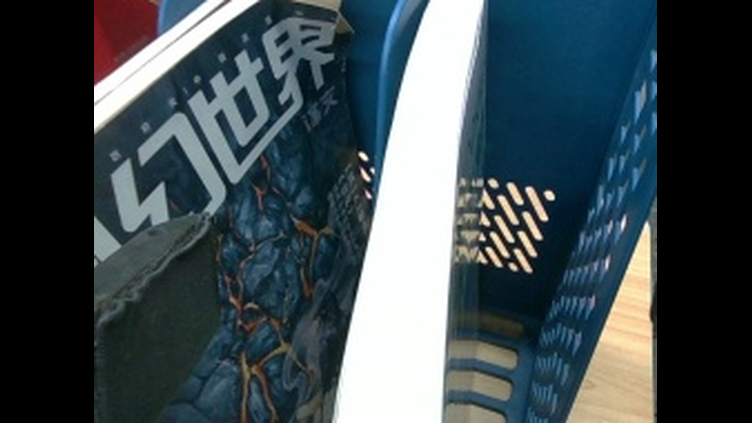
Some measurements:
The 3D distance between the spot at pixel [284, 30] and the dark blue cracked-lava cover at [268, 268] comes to 10.2 cm.
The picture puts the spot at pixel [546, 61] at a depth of 21.1 cm.
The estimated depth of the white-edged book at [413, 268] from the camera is 9.7 cm.
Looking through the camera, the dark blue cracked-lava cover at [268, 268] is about 21.8 cm away.
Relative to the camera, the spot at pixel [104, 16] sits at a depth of 22.2 cm.
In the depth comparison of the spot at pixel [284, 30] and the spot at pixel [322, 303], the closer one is the spot at pixel [284, 30].
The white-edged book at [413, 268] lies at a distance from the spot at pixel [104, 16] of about 20.8 cm.
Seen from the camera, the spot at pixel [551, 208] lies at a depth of 27.8 cm.
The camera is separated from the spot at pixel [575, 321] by 21.0 cm.
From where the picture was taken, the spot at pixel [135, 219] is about 14.9 cm away.
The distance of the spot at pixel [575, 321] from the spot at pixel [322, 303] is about 13.2 cm.
